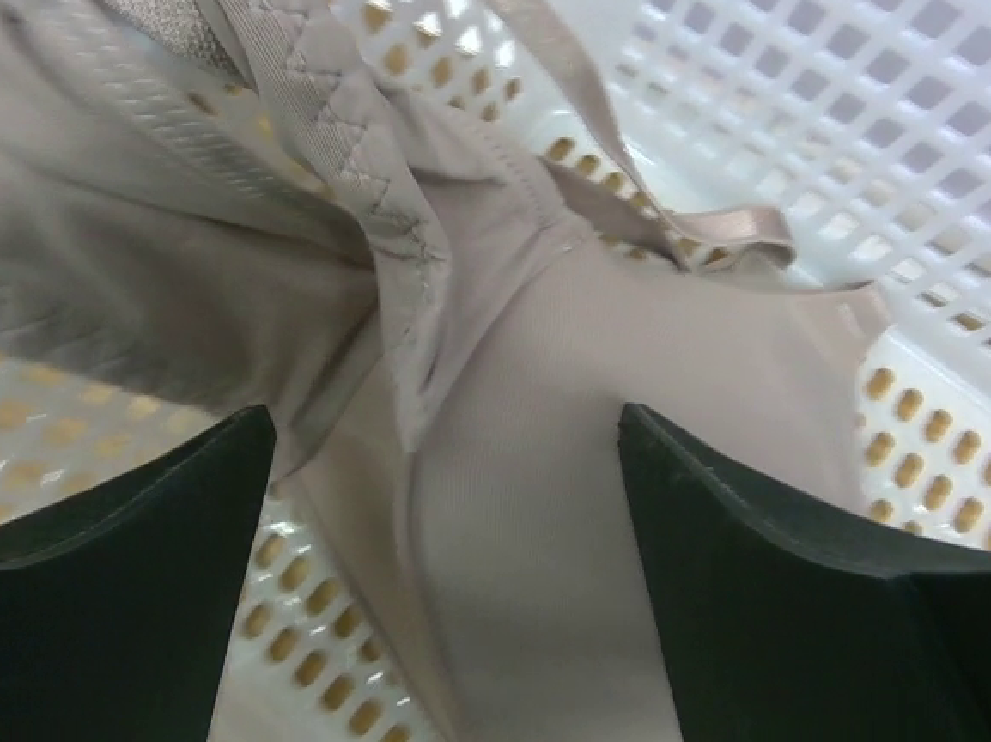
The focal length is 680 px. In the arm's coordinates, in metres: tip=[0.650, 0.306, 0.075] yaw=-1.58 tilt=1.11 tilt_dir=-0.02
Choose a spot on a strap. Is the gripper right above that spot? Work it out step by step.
Strap: at (758, 227)
Going straight down, the gripper lands at: (442, 423)
Gap right in the image ~ 0.085 m
Gap up in the image ~ 0.053 m
Image right, in the arm's axes = (cos(yaw), sin(yaw)) = (cos(-1.58), sin(-1.58)) = (-0.009, -1.000)
Image up, in the arm's axes = (-sin(yaw), cos(yaw)) = (1.000, -0.009)
Move = gap right * image right + gap up * image up = 0.085 * (-0.009, -1.000) + 0.053 * (1.000, -0.009) = (0.052, -0.085) m
New position = tip + move = (0.650, 0.306) + (0.052, -0.085) = (0.702, 0.221) m
Distance to move = sqrt(0.052**2 + (-0.085)**2) = 0.100 m
Lined up (within 0.02 m)? 0.100 >= 0.02, so no
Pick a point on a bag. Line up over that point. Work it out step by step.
Bag: at (459, 548)
Going straight down, the gripper lands at: (442, 423)
Gap right in the image ~ 0.004 m
Gap up in the image ~ -0.027 m
Image right, in the arm's axes = (cos(yaw), sin(yaw)) = (cos(-1.58), sin(-1.58)) = (-0.009, -1.000)
Image up, in the arm's axes = (-sin(yaw), cos(yaw)) = (1.000, -0.009)
Move = gap right * image right + gap up * image up = 0.004 * (-0.009, -1.000) + (-0.027) * (1.000, -0.009) = (-0.027, -0.004) m
New position = tip + move = (0.650, 0.306) + (-0.027, -0.004) = (0.623, 0.302) m
Distance to move = sqrt((-0.027)**2 + (-0.004)**2) = 0.027 m
Lined up before moving (within 0.02 m)? 0.027 >= 0.02, so no
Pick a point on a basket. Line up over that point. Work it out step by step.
Basket: at (814, 67)
Going straight down, the gripper lands at: (442, 423)
Gap right in the image ~ 0.088 m
Gap up in the image ~ 0.080 m
Image right, in the arm's axes = (cos(yaw), sin(yaw)) = (cos(-1.58), sin(-1.58)) = (-0.009, -1.000)
Image up, in the arm's axes = (-sin(yaw), cos(yaw)) = (1.000, -0.009)
Move = gap right * image right + gap up * image up = 0.088 * (-0.009, -1.000) + 0.080 * (1.000, -0.009) = (0.079, -0.089) m
New position = tip + move = (0.650, 0.306) + (0.079, -0.089) = (0.729, 0.217) m
Distance to move = sqrt(0.079**2 + (-0.089)**2) = 0.119 m
Lined up before moving (within 0.02 m)? 0.119 >= 0.02, so no
